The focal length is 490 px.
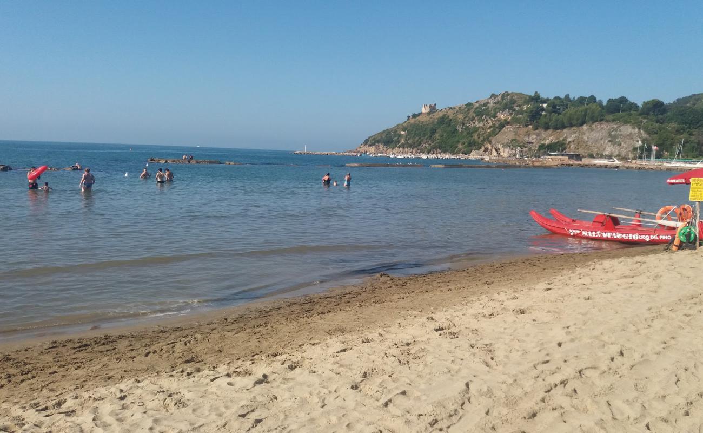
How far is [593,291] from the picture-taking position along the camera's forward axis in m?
8.02

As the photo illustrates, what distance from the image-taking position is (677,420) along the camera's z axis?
4.00 m

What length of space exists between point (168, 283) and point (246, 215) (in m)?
11.1

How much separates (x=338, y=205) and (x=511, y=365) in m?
21.2

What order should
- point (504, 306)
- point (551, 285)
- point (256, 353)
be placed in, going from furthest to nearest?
point (551, 285) > point (504, 306) > point (256, 353)

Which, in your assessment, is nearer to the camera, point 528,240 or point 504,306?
point 504,306

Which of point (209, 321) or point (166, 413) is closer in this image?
point (166, 413)

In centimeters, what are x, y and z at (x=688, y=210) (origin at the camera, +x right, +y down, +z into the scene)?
(1089, -18, 1572)

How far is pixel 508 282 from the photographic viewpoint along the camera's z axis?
9945 millimetres

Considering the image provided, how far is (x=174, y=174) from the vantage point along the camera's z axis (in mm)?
53219

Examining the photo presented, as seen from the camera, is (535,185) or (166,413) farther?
(535,185)

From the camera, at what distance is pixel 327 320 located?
764 cm

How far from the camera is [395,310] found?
8047 millimetres

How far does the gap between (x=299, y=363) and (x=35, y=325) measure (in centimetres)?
475

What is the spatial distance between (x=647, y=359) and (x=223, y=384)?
4427 millimetres

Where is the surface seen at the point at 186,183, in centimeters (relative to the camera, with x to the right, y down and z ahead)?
(-1326, -264, 3922)

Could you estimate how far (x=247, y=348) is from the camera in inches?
252

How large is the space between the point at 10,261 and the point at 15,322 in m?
4.71

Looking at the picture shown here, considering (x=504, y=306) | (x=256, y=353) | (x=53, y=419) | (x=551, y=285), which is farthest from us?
(x=551, y=285)

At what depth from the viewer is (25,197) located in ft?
81.8

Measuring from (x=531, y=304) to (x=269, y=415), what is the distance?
473 centimetres

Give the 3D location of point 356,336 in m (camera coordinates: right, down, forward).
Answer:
(0.07, 1.60, 6.52)

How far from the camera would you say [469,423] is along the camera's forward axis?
4.08 meters
